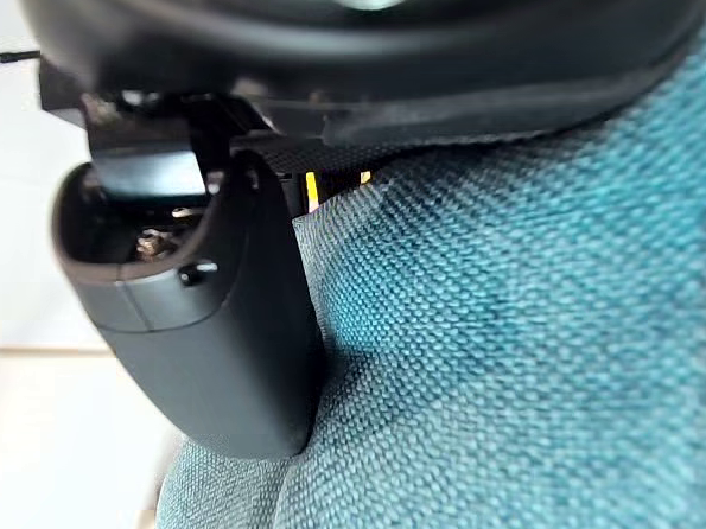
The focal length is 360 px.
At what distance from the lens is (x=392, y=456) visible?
6.1cm

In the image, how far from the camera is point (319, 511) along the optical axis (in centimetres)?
6.7

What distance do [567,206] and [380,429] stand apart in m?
0.048

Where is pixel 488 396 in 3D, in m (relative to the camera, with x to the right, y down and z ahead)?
(0.021, 0.020, 0.054)

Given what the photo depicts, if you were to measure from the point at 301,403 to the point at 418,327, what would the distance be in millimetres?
29

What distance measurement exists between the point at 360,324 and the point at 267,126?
4.0cm

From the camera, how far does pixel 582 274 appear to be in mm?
49

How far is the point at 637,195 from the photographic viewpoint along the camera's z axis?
0.046m

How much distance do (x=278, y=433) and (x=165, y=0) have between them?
71mm

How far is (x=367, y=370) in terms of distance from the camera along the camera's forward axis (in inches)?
2.73

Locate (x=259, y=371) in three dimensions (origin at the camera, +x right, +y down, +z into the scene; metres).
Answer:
(-0.017, 0.019, 0.064)

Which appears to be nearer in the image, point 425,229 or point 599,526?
point 599,526

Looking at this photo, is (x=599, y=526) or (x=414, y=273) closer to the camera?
(x=599, y=526)

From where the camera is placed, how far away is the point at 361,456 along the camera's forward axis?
65mm

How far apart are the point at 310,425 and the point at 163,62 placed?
0.222 ft

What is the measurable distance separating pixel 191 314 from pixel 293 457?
1.62 inches

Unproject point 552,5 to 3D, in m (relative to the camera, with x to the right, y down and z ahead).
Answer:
(0.021, -0.028, 0.038)

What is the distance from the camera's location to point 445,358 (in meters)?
0.061

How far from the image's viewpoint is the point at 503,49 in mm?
42

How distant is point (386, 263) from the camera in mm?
71
